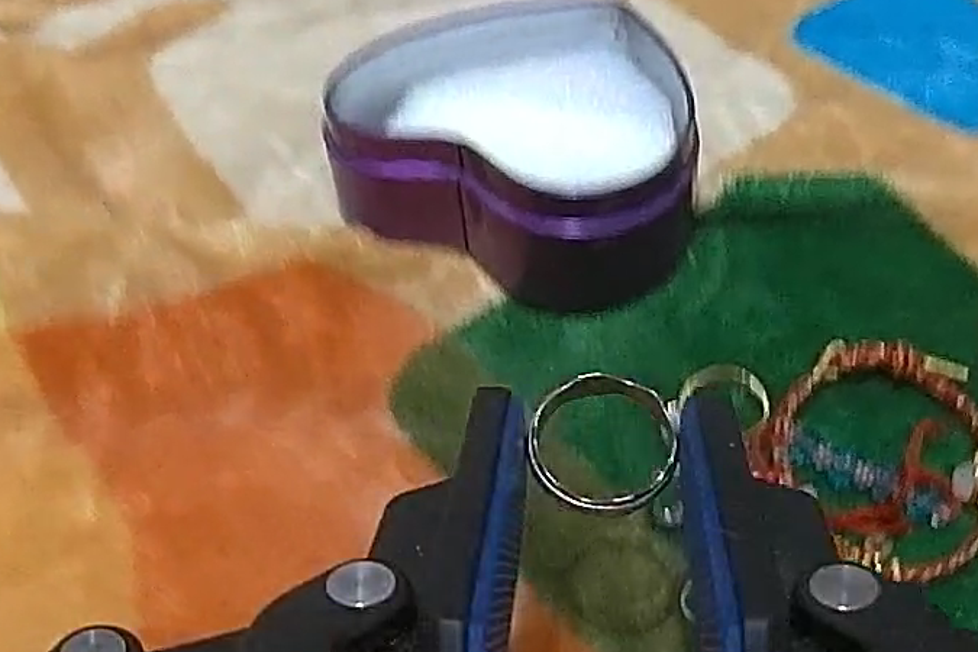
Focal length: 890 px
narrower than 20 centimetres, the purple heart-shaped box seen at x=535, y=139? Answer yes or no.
Yes.
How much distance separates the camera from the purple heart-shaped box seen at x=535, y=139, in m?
~0.240 metres.
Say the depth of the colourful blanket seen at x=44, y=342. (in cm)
~16.7 centimetres.
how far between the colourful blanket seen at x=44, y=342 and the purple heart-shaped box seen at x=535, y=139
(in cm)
~13.7 centimetres.
